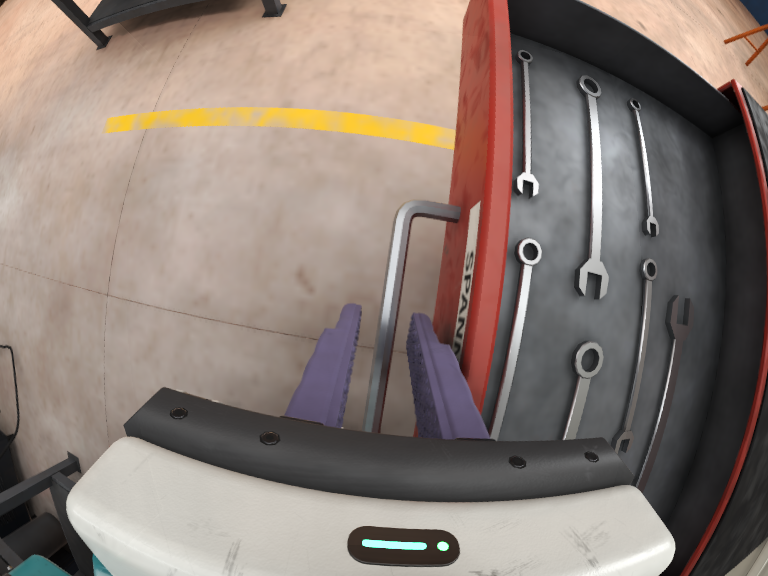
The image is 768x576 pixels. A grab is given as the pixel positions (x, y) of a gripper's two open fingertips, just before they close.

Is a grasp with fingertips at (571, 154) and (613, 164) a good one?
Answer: Yes

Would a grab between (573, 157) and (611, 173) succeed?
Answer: Yes

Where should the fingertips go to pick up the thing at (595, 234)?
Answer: [[581, 165], [604, 178]]

